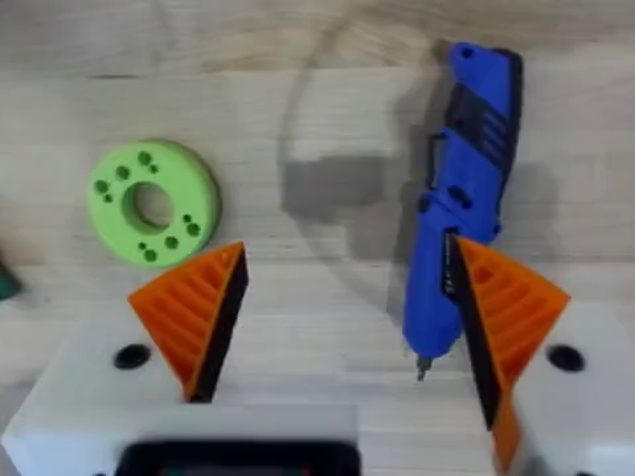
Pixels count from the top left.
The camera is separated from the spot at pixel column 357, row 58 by 12.4 inches.
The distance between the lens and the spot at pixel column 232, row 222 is 14.0 inches.
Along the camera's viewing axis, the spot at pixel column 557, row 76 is 11.9 inches out.
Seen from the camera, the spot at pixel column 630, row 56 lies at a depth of 11.6 inches.
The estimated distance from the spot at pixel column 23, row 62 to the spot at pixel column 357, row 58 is 9.1 inches.
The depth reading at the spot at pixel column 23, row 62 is 13.4 inches.
